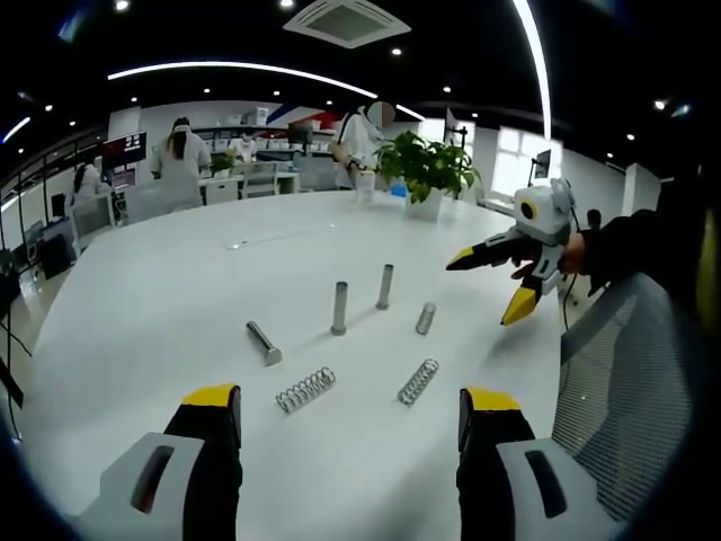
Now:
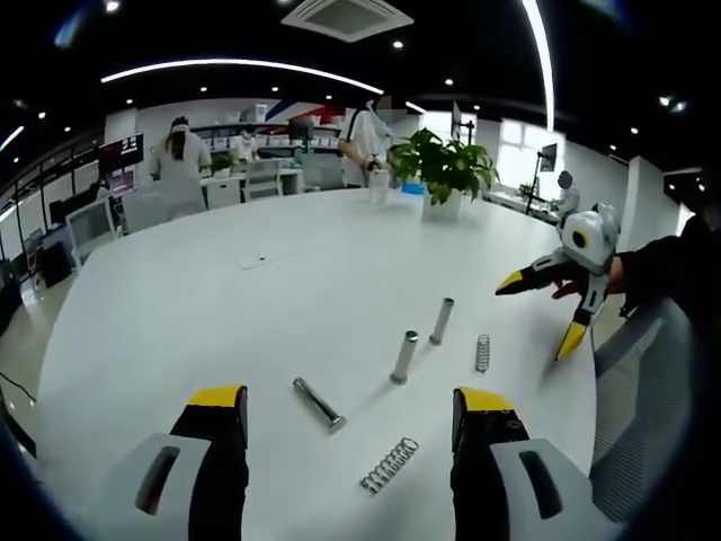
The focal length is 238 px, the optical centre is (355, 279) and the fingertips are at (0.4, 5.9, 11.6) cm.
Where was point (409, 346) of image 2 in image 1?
[340, 296]
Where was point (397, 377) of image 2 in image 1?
[335, 328]
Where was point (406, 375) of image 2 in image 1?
[345, 328]
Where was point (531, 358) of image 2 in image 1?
[483, 331]
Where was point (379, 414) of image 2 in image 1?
[314, 355]
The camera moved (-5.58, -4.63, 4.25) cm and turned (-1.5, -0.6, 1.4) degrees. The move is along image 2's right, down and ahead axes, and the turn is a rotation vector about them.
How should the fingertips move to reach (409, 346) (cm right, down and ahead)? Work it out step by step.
In image 1: (340, 296)
Lens distortion: small
Without the rotation = (340, 296) rotated by (1.5, 0.6, -1.4) degrees = (343, 290)
Parallax in x = 343 - 409 = -66 px
Pixels from centre = 343 - 355 = -12 px
Depth = (focal length * move right - pixels from centre * move ahead) / parallax = (238 * (-5.58) - (-12) * 4.25) / (-66) = (-1328.04 - (-51)) / (-66) = -1277.04 / (-66) = 19.3 cm
Right of the camera: about 4.6 cm
Down from the camera: about 5.7 cm
From the fingertips = (right, down, depth) - fingertips = (4.6, 5.7, 19.3) - (0.4, 5.9, 11.6) = (4.2, -0.2, 7.7) cm
If I closed now, would that point be between the fingertips? no
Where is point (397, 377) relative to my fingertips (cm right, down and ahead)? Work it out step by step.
In image 1: (335, 328)
Lens distortion: small
Without the rotation = (335, 328) rotated by (1.5, 0.6, -1.4) degrees = (339, 322)
Parallax in x = 339 - 397 = -58 px
Pixels from centre = 339 - 355 = -16 px
Depth = (focal length * move right - pixels from centre * move ahead) / parallax = (238 * (-5.58) - (-16) * 4.25) / (-58) = (-1328.04 - (-68)) / (-58) = -1260.04 / (-58) = 21.7 cm
Right of the camera: about 4.1 cm
Down from the camera: about 9.5 cm
From the fingertips = (right, down, depth) - fingertips = (4.1, 9.5, 21.7) - (0.4, 5.9, 11.6) = (3.7, 3.6, 10.1) cm
If I closed now, would that point be between the fingertips? no
